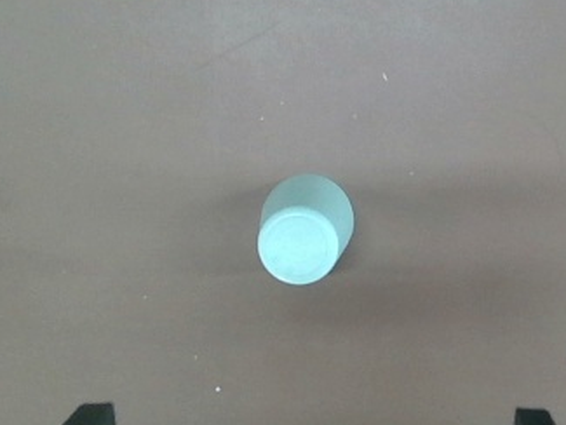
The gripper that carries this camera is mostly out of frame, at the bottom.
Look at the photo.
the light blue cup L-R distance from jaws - 1 inch to the left
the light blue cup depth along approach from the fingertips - 12 inches
